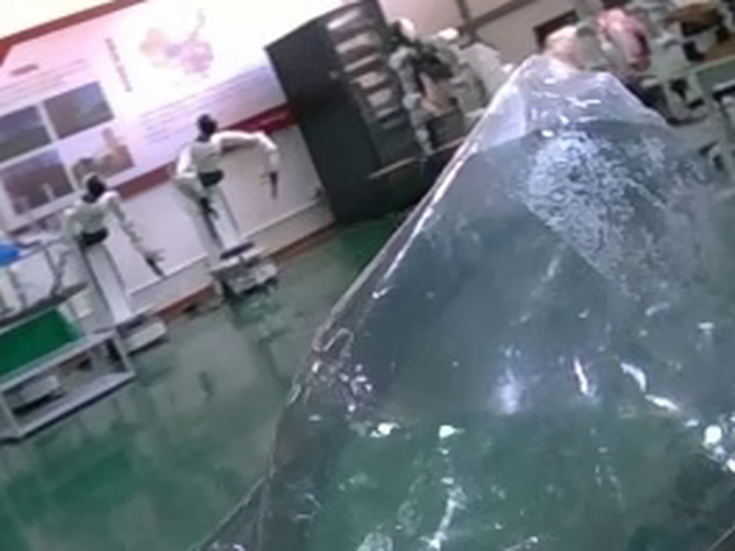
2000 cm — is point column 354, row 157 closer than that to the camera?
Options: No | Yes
Yes
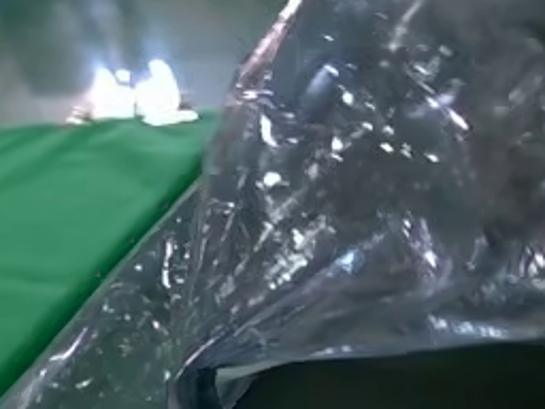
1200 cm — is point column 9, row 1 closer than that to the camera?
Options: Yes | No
Yes
